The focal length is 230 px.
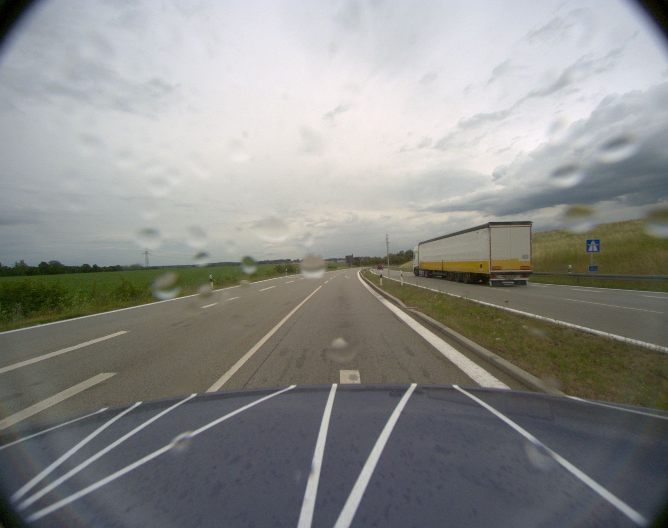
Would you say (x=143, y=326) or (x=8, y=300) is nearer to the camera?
(x=143, y=326)

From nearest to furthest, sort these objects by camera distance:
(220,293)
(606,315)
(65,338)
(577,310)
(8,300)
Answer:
(65,338) → (606,315) → (577,310) → (8,300) → (220,293)

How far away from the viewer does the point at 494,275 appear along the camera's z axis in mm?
14422

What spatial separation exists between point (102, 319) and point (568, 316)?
14800 mm

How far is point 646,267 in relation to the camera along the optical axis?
15.7m

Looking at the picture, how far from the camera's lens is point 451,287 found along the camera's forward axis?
606 inches

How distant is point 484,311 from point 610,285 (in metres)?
13.4

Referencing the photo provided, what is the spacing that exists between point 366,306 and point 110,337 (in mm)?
7597

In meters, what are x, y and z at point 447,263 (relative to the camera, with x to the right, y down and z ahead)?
(9.76, -0.29, 20.41)

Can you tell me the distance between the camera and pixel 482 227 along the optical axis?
1532 cm

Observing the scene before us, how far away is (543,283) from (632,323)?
13.5 m

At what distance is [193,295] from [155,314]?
20.4 ft

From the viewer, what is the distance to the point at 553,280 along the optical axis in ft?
62.0

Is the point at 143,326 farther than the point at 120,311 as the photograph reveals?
No

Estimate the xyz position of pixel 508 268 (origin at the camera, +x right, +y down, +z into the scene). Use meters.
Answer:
(9.97, 0.13, 13.52)

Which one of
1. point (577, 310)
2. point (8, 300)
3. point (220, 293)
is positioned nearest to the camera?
point (577, 310)

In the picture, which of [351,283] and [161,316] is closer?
[161,316]

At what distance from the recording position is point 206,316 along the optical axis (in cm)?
794

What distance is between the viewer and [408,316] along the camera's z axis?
7.25 meters

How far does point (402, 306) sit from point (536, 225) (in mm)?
10741

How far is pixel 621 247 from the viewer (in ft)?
73.6

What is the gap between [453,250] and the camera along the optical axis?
19.3 meters

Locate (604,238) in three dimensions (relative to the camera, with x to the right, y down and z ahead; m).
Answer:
(32.05, -3.37, 27.89)
